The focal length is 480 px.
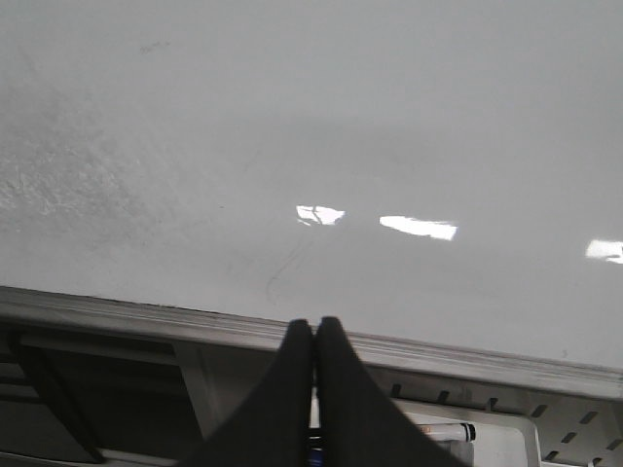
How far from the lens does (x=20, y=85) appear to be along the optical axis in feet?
0.995

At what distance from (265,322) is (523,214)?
0.550ft

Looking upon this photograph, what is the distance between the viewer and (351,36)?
27.3 centimetres

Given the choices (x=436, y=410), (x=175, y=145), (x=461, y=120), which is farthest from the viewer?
(x=436, y=410)

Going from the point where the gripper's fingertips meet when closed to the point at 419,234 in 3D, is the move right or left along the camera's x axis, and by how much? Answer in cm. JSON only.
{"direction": "right", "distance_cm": 6.1}

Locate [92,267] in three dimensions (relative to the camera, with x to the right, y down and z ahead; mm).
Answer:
(-144, 28, 311)

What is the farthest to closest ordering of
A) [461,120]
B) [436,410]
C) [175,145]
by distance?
[436,410] → [175,145] → [461,120]

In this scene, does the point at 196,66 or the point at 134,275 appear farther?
the point at 134,275

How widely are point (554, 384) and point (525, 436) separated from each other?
0.157m

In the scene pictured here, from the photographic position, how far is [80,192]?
1.008 ft

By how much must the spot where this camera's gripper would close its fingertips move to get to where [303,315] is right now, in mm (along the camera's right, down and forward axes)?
(-8, 26, 182)

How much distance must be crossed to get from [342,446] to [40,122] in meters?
0.312

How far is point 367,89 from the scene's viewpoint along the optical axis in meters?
0.276

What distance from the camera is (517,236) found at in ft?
0.913

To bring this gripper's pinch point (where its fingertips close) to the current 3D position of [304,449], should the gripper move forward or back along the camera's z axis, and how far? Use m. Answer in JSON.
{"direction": "back", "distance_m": 0.052}

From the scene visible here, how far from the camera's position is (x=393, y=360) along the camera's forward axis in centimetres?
29.1

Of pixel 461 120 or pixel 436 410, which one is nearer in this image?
pixel 461 120

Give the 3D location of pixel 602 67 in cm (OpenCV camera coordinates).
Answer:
(15.5, -8.4, 26.0)

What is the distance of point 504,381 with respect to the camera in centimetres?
28.4

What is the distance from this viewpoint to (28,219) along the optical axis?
1.024ft

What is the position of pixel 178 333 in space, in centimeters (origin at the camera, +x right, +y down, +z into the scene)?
(-8.7, 7.0, 30.3)

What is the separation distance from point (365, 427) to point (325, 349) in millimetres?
26

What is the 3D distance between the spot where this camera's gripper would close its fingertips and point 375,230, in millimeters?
176

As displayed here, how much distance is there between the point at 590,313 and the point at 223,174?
233mm

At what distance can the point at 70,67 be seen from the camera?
298 mm

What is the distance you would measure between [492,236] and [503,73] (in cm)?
9.2
